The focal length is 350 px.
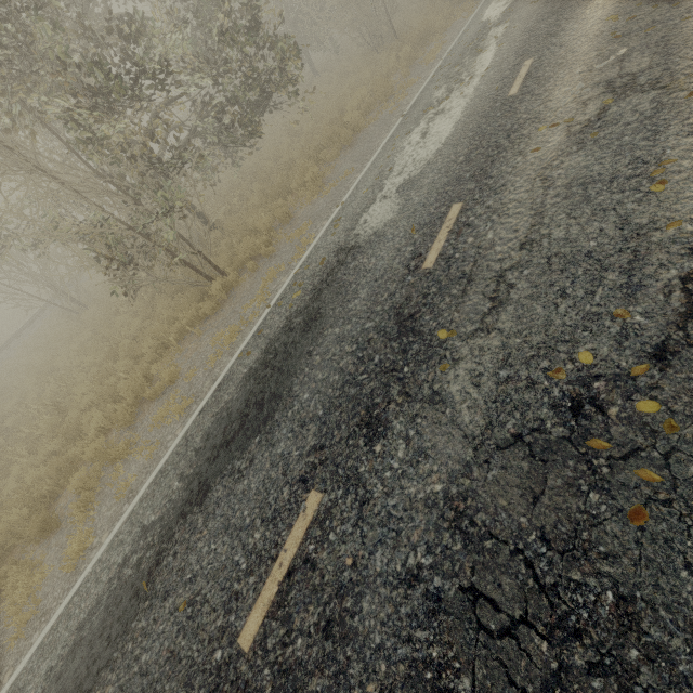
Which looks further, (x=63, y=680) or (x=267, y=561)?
(x=63, y=680)

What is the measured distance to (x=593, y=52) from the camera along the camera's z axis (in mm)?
6473

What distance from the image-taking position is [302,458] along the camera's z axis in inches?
168

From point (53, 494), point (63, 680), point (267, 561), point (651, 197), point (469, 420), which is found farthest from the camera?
point (53, 494)

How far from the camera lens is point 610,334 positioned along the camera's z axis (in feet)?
10.7

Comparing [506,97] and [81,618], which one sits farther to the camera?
[506,97]

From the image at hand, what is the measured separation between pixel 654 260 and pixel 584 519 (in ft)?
8.81

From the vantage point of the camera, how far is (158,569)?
448 cm

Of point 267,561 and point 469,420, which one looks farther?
point 267,561

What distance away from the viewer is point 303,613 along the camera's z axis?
3158 millimetres

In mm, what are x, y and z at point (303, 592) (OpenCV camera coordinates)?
(-404, 2324, 3270)

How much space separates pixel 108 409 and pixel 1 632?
4406 millimetres

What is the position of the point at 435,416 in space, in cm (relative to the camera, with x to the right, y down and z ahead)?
(94, 74, 366)

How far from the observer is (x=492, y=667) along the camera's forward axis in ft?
7.67

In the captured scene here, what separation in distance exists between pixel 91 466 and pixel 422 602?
8.16 m

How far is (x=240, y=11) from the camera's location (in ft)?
33.3

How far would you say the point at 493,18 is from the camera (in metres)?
11.2

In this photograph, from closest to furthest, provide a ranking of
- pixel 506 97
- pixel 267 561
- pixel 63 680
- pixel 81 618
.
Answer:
1. pixel 267 561
2. pixel 63 680
3. pixel 81 618
4. pixel 506 97

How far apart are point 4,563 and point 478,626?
9929 millimetres

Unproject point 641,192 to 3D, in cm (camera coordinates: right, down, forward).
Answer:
(345, -180, 405)

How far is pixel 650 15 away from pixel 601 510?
885 centimetres

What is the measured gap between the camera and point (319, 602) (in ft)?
10.3

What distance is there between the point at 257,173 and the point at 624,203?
15.1 meters
